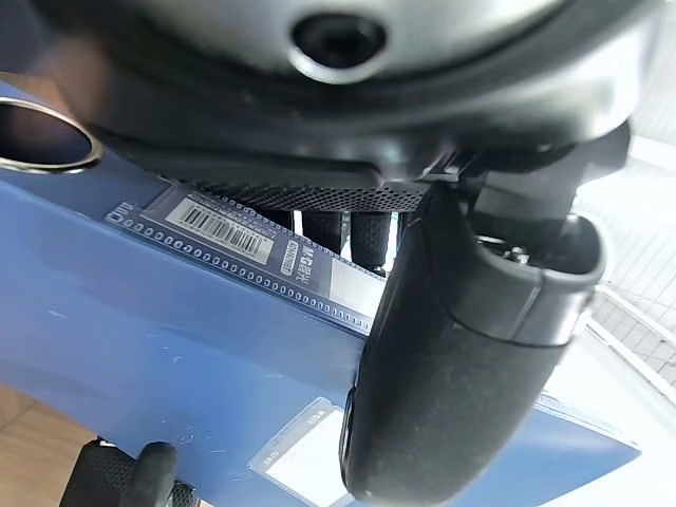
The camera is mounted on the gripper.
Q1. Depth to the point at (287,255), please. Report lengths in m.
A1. 0.109 meters

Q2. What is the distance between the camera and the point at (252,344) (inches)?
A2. 4.2 inches

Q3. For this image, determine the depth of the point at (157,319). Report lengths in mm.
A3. 106 millimeters

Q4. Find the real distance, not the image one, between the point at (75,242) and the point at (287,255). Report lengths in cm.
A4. 6.2 centimeters

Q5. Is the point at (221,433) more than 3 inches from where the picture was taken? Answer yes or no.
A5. yes

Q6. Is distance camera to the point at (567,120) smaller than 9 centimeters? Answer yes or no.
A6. yes

